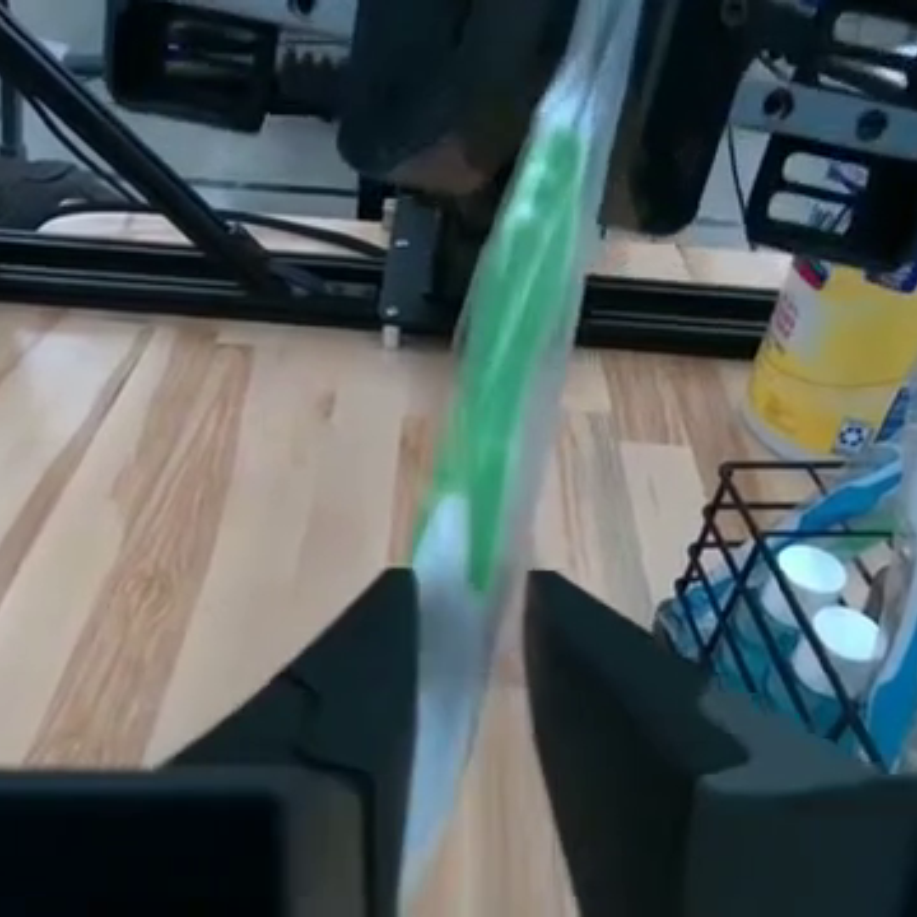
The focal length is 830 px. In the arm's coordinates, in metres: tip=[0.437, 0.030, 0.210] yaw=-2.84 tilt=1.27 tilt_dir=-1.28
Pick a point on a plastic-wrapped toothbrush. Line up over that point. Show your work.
Plastic-wrapped toothbrush: pixel (526, 294)
Going straight down, the gripper lands at: (471, 601)
Gap right in the picture: about 0.005 m
Gap up in the picture: about 0.022 m
Picture right, in the arm's axes = (cos(yaw), sin(yaw)) = (cos(-2.84), sin(-2.84)) = (-0.955, -0.297)
Picture up, in the arm's axes = (-sin(yaw), cos(yaw)) = (0.297, -0.955)
Move = gap right * picture right + gap up * picture up = 0.005 * (-0.955, -0.297) + 0.022 * (0.297, -0.955) = (0.002, -0.022) m
Goal = tip + move = (0.437, 0.030) + (0.002, -0.022) = (0.439, 0.008) m
Length of the move = sqrt(0.002^2 + (-0.022)^2) = 0.022 m
Lined up already (within 0.02 m)? 0.022 >= 0.02, so no
